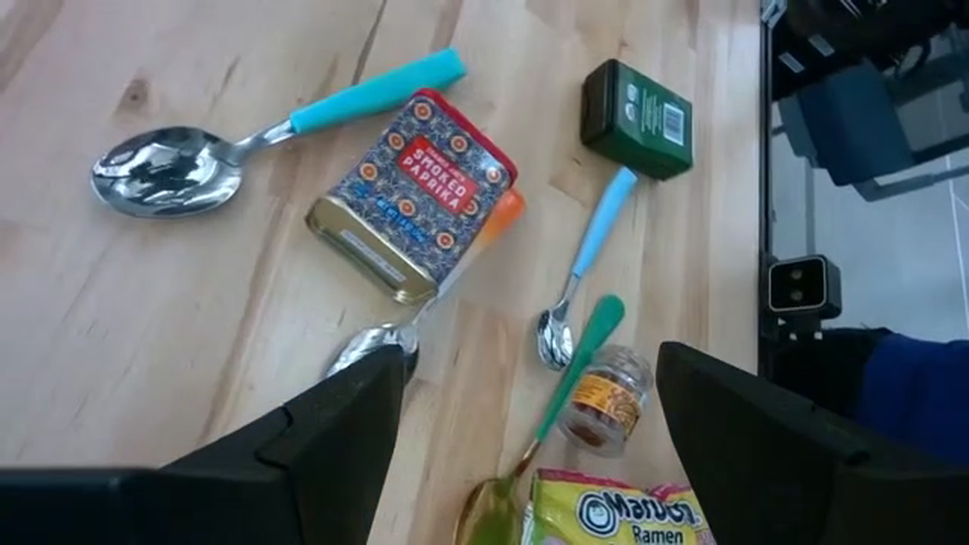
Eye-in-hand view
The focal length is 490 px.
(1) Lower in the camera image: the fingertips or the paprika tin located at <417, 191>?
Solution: the fingertips
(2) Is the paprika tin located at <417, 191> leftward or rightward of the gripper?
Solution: left
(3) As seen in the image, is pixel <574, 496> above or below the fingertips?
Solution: below
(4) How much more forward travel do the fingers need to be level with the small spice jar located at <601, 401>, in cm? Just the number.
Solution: 12.8
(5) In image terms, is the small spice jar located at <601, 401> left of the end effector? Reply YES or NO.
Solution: NO
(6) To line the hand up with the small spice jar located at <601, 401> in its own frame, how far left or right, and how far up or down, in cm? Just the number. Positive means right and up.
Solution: [5.0, -9.7]
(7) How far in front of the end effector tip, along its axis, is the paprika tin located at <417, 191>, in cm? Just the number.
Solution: 12.5
